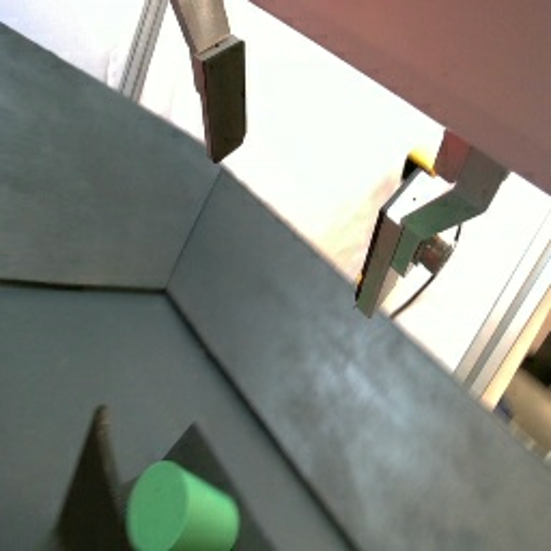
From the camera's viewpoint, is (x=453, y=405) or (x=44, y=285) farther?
(x=453, y=405)

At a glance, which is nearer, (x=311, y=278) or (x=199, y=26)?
(x=199, y=26)

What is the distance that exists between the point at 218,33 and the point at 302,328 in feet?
1.136

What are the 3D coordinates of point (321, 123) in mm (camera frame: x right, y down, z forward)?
(96, -211, 614)

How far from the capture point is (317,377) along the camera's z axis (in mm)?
419

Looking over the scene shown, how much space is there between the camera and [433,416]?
0.391 m

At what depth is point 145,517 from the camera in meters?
0.166

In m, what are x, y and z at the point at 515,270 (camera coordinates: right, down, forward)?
(0.326, -0.008, 0.441)

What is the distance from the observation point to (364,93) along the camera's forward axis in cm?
57.8

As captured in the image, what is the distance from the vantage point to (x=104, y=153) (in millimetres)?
431

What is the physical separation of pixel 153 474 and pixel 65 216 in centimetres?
30.1

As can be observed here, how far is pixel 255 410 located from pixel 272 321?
95 millimetres

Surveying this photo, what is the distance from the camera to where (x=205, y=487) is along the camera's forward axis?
0.652 feet

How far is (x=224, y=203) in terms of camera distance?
0.574m

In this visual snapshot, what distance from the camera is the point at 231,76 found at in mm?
142

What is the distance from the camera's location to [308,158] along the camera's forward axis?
62.2 cm

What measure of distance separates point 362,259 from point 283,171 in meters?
0.202

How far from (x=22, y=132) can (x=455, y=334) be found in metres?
0.585

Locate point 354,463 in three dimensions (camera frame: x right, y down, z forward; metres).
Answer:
(0.093, 0.153, 0.369)

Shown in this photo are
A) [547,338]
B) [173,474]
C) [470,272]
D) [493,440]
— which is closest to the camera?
[173,474]

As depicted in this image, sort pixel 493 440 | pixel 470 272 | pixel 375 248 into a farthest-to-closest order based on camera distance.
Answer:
1. pixel 470 272
2. pixel 493 440
3. pixel 375 248

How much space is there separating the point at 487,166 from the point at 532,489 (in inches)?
15.70

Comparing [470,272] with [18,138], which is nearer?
[18,138]
